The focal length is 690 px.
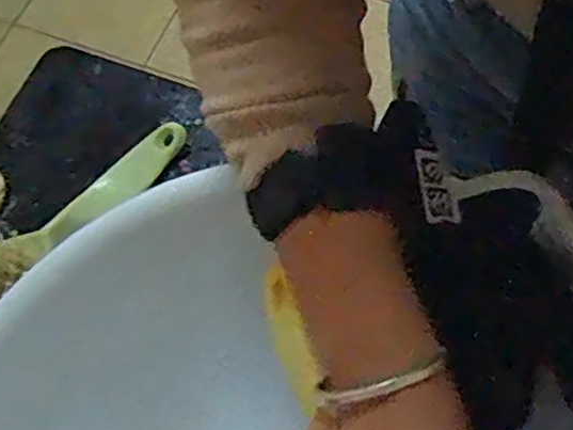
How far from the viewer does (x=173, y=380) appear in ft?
1.468

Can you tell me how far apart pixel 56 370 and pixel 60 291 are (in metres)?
0.044

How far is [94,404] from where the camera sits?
1.408 feet

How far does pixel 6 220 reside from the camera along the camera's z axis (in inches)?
18.89

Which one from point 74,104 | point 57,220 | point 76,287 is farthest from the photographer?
point 74,104

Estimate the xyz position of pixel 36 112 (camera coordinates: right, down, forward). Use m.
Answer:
(-0.167, -0.072, 0.503)

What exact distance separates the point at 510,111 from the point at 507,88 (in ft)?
0.045

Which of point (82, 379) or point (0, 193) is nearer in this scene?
point (82, 379)

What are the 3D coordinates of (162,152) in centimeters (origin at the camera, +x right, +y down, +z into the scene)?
(-7.8, -4.2, 46.7)

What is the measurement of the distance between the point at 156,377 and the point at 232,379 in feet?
0.153

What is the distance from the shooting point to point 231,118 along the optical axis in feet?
0.965

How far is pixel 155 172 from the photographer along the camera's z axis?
46.7cm

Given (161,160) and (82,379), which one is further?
(161,160)

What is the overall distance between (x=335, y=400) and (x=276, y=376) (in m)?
0.187

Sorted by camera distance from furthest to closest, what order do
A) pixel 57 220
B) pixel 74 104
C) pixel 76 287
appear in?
pixel 74 104 → pixel 57 220 → pixel 76 287

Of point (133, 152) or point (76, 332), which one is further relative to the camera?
point (133, 152)

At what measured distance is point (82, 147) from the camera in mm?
492

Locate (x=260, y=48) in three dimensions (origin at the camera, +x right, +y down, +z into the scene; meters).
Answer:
(-0.010, -0.068, 0.282)

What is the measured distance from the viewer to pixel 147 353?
0.439 metres

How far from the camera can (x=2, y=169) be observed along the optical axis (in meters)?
0.488

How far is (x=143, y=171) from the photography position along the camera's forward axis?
1.529ft

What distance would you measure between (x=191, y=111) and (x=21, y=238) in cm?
12.8

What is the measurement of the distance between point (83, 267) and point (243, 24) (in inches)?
7.53
